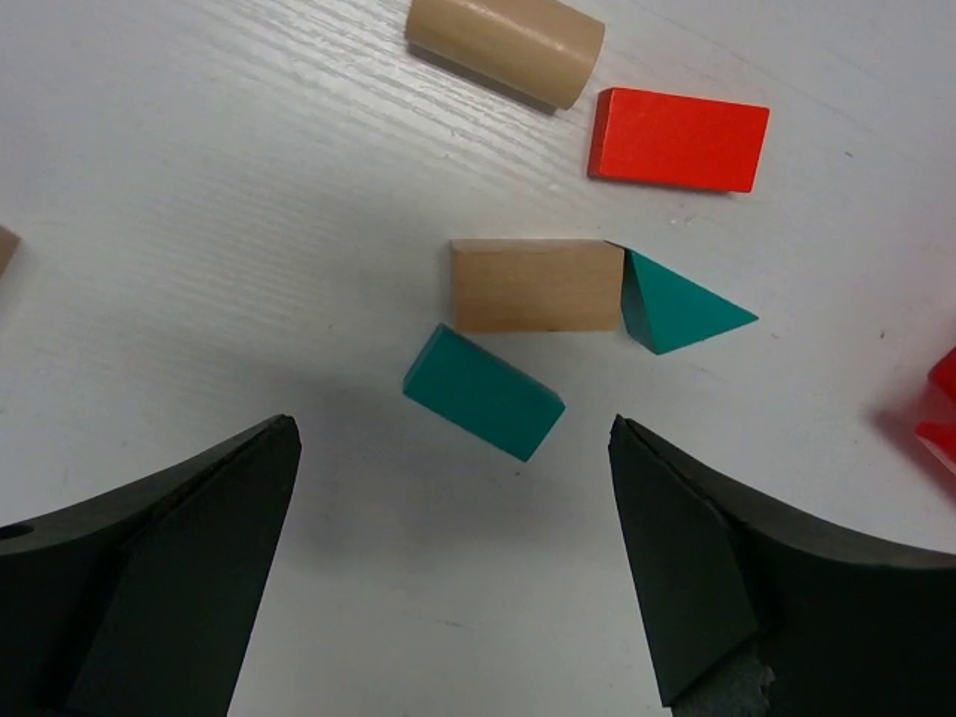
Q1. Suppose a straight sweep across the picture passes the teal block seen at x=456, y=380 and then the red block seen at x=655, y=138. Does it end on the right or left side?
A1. right

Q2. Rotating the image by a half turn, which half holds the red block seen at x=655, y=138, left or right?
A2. left

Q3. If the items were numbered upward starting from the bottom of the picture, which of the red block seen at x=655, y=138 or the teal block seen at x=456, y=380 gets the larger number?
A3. the red block

